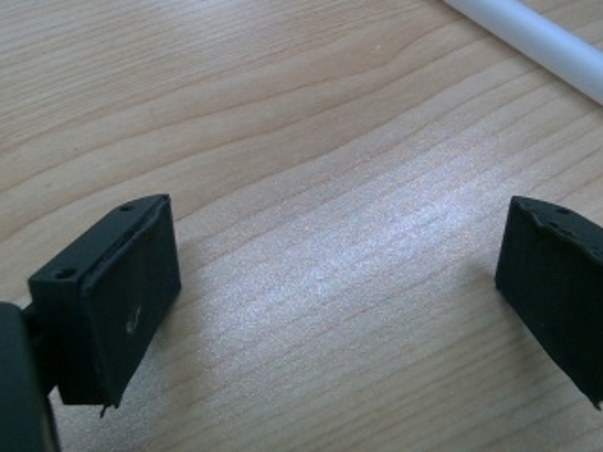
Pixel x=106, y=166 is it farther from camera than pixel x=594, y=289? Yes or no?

yes

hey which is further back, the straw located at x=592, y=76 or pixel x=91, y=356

the straw located at x=592, y=76

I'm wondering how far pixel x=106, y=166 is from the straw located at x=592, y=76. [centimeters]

about 14.9 cm

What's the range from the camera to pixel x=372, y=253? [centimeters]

about 10.7 cm

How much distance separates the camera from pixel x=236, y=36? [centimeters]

about 14.0 cm

